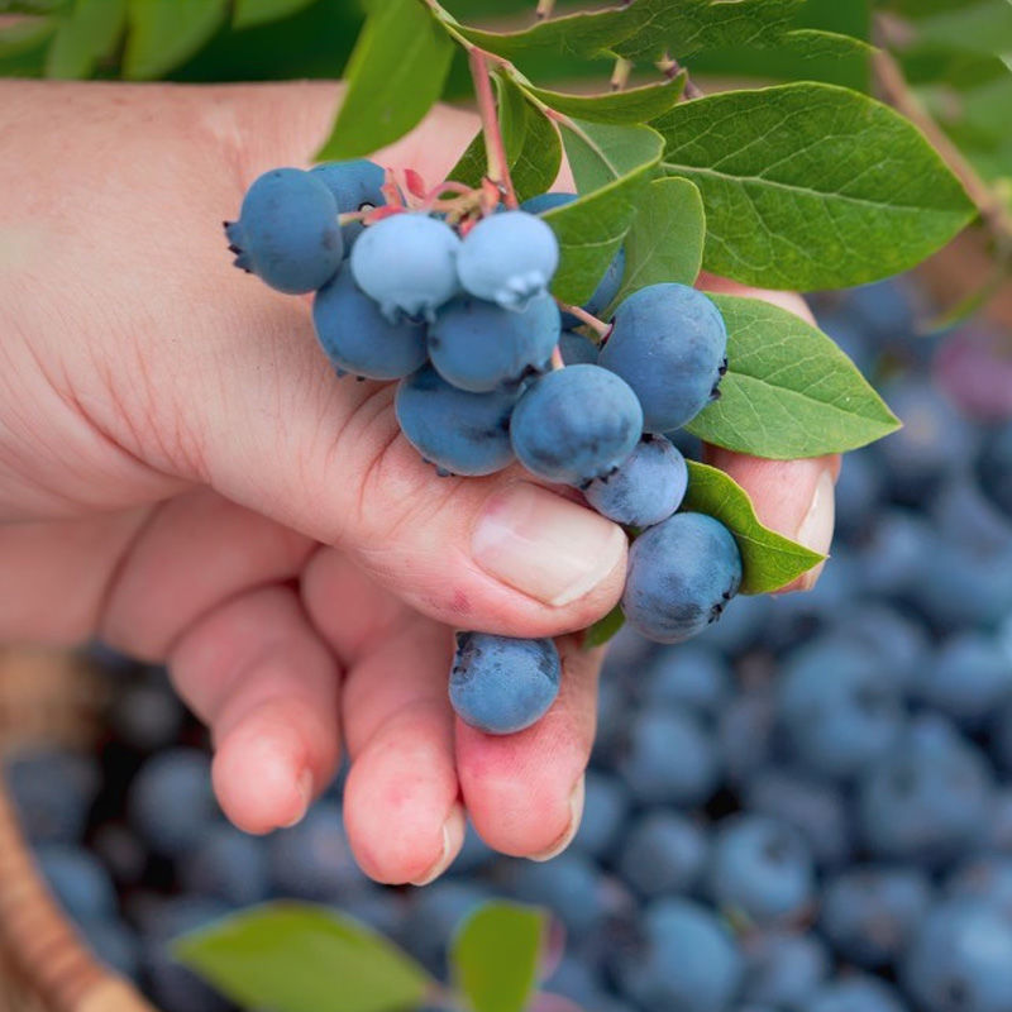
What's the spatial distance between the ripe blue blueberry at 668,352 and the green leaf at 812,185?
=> I get 3.4 cm.
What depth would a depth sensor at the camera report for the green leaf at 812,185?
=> Looks like 27.4 cm.
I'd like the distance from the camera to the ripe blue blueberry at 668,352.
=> Depth: 25.9 cm.
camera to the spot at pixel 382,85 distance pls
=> The depth is 23.4 cm.
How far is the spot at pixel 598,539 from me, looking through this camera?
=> Maybe 28.0 cm.
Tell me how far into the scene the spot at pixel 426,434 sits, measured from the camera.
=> Looks like 26.0 cm.
